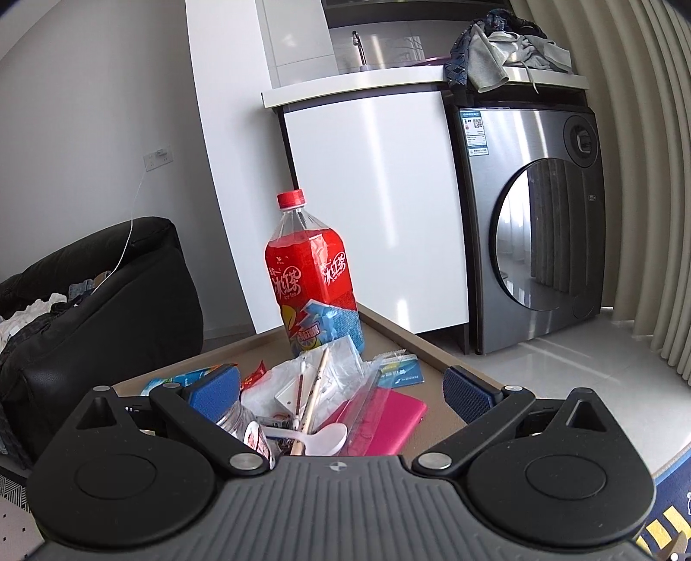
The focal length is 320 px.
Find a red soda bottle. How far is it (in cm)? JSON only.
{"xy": [305, 254], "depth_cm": 33.8}
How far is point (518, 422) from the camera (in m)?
0.07
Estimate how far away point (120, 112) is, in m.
1.22
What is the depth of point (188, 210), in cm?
143.7
